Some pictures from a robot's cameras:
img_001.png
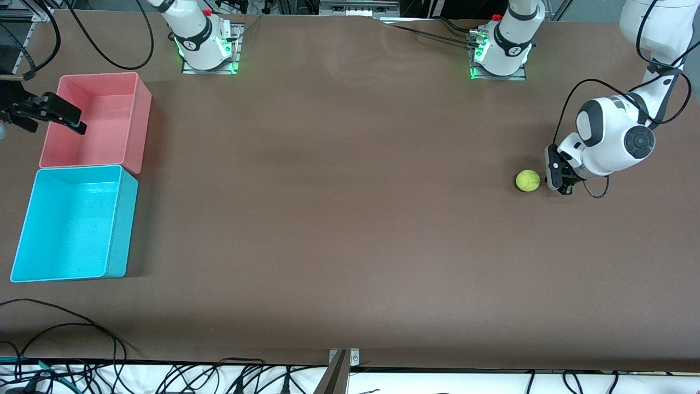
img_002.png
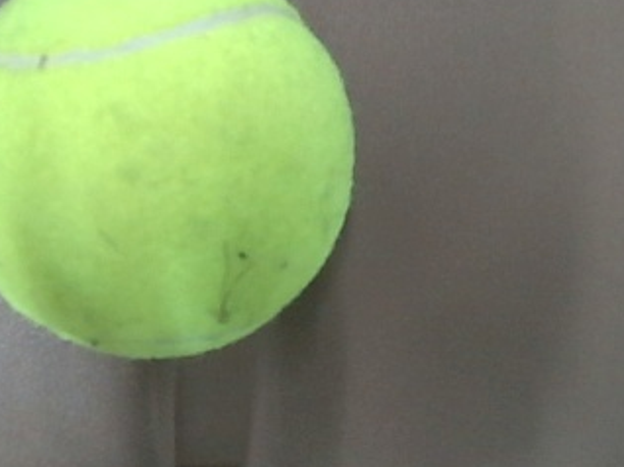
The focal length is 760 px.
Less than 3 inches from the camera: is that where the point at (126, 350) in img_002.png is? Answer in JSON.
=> {"answer": false}
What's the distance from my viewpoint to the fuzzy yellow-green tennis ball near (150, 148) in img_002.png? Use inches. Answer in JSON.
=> {"answer_in": 4.2}
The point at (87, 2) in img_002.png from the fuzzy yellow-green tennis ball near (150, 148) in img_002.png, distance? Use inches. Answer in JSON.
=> {"answer_in": 0.9}
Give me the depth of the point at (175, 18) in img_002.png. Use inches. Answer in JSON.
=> {"answer_in": 4.2}
